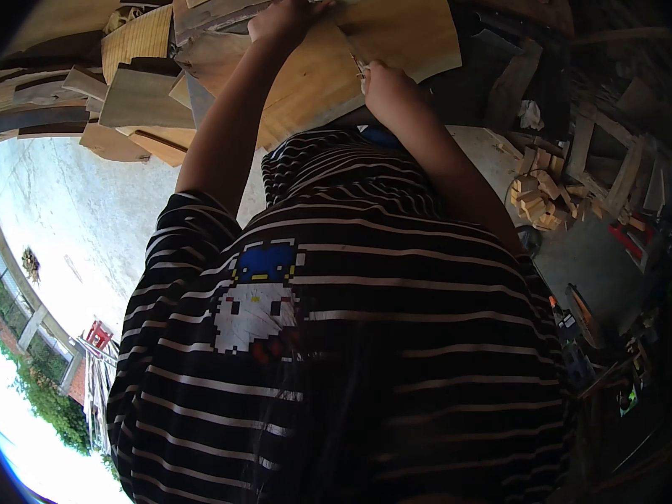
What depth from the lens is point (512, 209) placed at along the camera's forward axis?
52.37 inches

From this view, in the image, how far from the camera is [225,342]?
11.6 cm

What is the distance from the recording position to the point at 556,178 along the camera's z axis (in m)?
1.02

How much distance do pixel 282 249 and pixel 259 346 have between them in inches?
2.05

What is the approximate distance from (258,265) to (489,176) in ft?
4.95

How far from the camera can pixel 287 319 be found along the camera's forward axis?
0.382 ft

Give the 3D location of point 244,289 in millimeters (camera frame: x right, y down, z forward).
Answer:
(-48, 19, 128)

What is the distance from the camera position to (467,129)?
1.08 meters

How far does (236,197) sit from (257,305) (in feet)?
0.64

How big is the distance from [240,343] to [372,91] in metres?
0.31

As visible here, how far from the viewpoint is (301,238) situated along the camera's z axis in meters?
0.14

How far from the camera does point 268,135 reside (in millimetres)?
455

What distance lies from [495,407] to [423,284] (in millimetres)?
90

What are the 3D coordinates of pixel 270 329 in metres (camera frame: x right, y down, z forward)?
(-0.031, 0.036, 0.115)

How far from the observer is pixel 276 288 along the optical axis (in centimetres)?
12.5

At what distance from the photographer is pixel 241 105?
0.24 metres

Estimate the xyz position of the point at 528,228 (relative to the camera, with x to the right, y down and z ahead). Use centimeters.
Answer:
(131.3, -16.3, 140.5)
